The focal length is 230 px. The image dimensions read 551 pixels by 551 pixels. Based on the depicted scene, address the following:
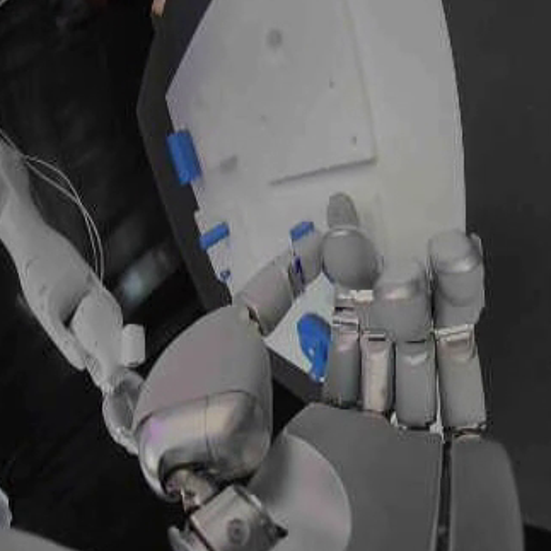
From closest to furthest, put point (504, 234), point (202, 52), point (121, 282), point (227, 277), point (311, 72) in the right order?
1. point (504, 234)
2. point (311, 72)
3. point (202, 52)
4. point (227, 277)
5. point (121, 282)

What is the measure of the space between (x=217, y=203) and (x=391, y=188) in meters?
0.25

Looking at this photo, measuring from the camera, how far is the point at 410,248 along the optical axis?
0.13 metres

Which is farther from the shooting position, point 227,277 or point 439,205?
point 227,277

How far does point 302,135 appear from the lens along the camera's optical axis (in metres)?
0.15

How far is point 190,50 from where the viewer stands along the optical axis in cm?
21.9

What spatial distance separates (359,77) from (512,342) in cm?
16.6

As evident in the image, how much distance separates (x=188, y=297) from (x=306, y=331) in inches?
42.85

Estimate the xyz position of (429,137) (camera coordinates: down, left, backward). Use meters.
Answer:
(-0.059, -0.079, -0.093)

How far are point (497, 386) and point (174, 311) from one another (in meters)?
1.29

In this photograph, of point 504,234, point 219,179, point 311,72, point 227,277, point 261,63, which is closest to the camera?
point 504,234

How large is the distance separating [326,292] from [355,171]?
0.324ft

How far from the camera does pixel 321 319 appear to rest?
0.754ft

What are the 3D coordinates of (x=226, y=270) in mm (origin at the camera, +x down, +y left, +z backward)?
(-6, 76, -352)

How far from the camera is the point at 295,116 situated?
0.15 m

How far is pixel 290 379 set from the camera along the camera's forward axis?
41.7 cm

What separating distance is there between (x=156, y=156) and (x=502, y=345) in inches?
26.84

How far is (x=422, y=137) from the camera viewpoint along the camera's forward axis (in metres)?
0.10

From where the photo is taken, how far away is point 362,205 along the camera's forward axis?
13.7cm

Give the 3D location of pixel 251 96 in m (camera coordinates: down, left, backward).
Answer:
(-0.121, 0.024, -0.172)

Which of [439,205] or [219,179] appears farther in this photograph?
[219,179]

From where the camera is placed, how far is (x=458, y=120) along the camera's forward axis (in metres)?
0.08

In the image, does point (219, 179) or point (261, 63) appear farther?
point (219, 179)
